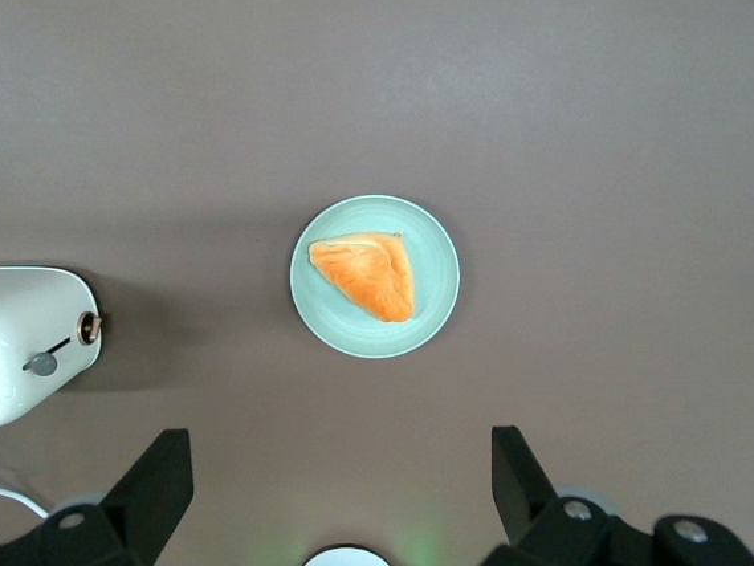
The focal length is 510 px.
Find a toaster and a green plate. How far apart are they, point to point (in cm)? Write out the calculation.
Toaster: at (8, 347), depth ~ 47.9 cm
Green plate: at (436, 277), depth ~ 61.5 cm
Offset across the image ~ 42.4 cm
Depth offset = 61.5 - 47.9 = 13.6 cm
Total distance = sqrt(offset across the image**2 + depth offset**2) = sqrt(42.4**2 + 13.6**2) = 44.5 cm
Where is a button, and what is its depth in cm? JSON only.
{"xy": [41, 362], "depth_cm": 49.1}
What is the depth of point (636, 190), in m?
0.605
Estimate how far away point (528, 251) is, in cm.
62.0
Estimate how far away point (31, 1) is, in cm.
55.8
